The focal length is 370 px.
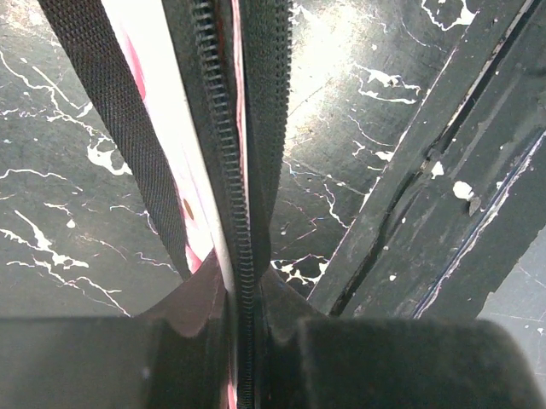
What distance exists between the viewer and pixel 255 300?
0.090 meters

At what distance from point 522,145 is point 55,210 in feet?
1.174

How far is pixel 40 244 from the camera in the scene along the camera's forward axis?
261mm

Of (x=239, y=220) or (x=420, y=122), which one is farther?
(x=420, y=122)

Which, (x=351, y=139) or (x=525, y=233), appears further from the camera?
(x=525, y=233)

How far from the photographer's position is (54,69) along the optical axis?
0.745 ft

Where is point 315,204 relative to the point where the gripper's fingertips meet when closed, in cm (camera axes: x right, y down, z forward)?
(4.5, -1.9, 14.0)

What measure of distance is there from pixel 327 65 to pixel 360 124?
4.9 centimetres

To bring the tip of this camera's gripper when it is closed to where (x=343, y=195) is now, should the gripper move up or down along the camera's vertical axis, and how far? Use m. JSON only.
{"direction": "up", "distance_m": 0.026}

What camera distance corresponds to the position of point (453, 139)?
294mm

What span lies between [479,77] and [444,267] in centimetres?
15.4

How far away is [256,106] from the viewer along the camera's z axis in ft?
0.320

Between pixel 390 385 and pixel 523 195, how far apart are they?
0.346 meters

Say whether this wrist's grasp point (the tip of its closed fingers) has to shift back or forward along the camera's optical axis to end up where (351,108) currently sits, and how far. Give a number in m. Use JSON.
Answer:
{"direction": "forward", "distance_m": 0.120}

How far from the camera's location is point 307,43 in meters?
0.249

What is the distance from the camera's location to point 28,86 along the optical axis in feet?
0.746

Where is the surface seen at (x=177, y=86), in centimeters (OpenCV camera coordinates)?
(-2.0, -2.5, 7.8)

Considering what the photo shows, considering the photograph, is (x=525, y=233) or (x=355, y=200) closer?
(x=355, y=200)

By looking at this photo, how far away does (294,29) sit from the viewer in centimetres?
24.5

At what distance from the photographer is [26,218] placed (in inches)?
9.98

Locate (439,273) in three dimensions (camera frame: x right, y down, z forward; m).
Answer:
(0.143, 0.059, 0.329)

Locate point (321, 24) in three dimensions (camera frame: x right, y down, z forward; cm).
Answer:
(3.1, -11.9, 24.7)

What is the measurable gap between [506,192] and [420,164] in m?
0.079

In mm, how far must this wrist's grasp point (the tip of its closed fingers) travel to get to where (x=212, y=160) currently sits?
68

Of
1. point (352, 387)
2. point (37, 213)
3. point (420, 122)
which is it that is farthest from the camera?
point (420, 122)

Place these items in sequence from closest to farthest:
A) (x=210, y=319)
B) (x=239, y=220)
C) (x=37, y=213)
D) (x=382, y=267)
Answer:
(x=210, y=319)
(x=239, y=220)
(x=37, y=213)
(x=382, y=267)

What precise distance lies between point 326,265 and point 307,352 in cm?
28.1
